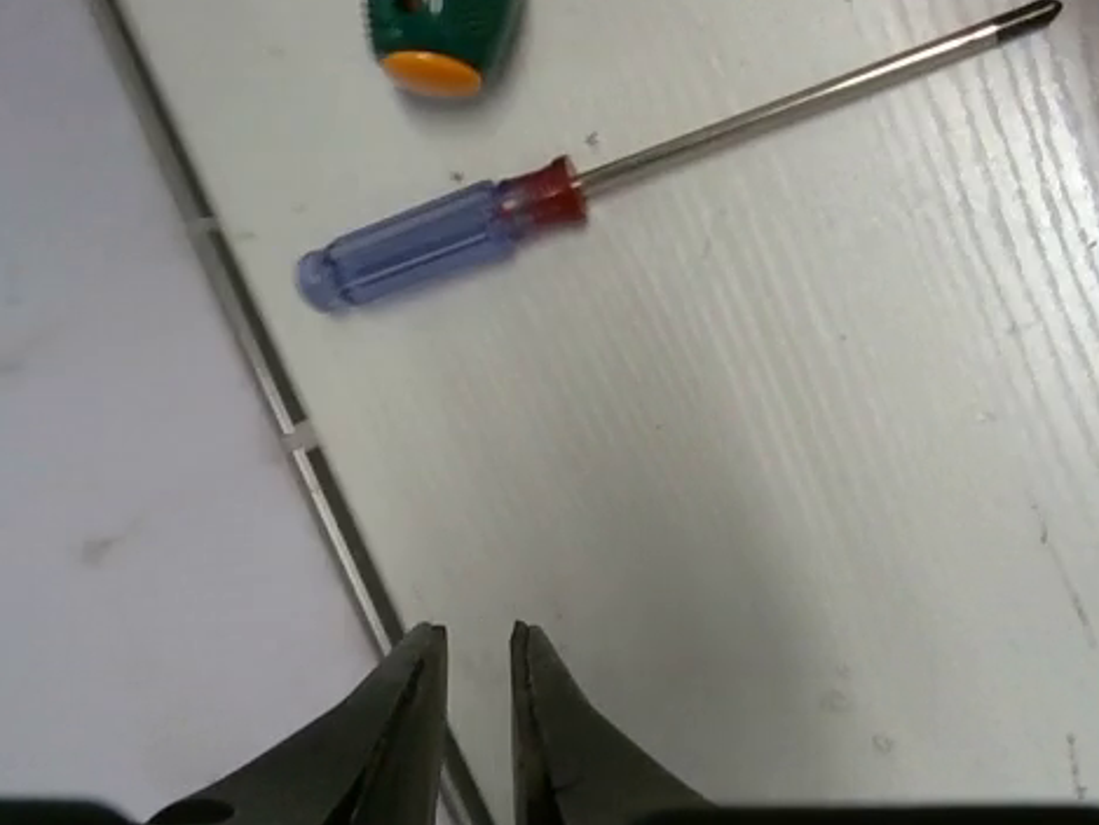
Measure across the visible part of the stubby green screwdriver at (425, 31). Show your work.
Physical size ≈ 3.2 cm
Opposite edges: (366, 31), (514, 31)
Size in pixels = 514 − 366 = 148 px
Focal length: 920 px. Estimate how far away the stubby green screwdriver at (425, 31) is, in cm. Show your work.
Distance = focal length × physical size ÷ size in pixels = 920 × 3.2 ÷ 148 = 19.9 cm
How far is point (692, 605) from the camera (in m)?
0.225
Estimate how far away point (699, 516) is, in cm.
22.0
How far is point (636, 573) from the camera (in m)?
0.228
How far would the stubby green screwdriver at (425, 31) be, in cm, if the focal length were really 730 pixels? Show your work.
Distance = focal length × physical size ÷ size in pixels = 730 × 3.2 ÷ 148 = 15.8 cm
